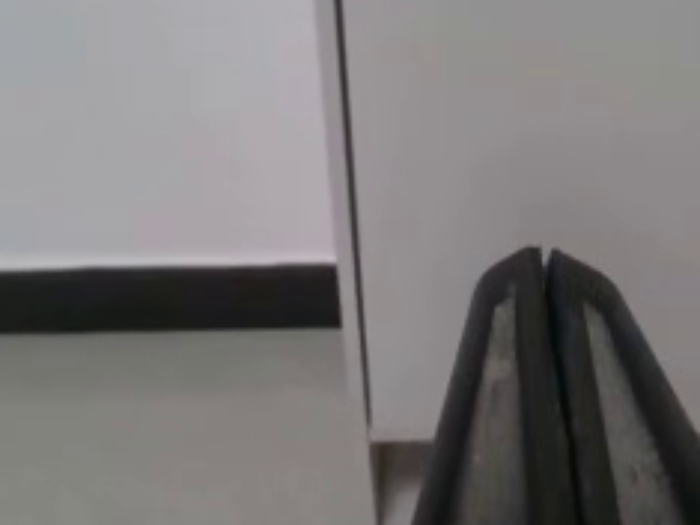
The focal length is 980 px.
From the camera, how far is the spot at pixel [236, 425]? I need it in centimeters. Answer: 91.3 centimeters
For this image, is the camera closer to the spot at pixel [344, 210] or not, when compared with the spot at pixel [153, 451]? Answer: yes
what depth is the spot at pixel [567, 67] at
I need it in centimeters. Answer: 51.8 centimeters
